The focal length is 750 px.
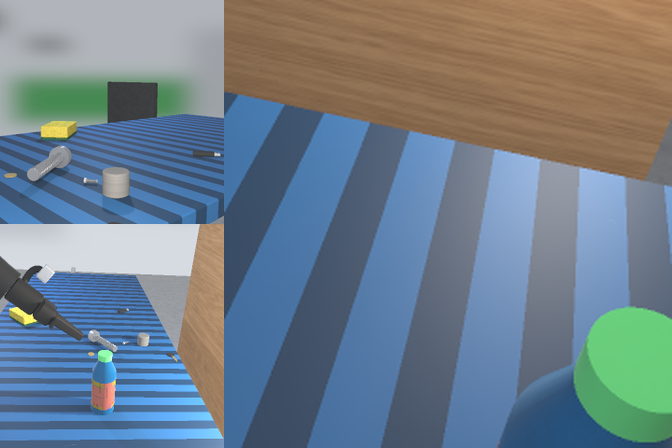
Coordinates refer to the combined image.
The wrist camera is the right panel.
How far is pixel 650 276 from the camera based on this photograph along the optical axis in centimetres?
40.1

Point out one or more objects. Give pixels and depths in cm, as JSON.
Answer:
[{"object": "bottle", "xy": [614, 426], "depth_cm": 17.7}]

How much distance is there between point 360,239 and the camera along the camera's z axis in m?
0.392

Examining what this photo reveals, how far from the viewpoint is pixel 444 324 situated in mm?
361

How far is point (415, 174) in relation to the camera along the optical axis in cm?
43.3

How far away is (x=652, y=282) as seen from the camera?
39.9cm
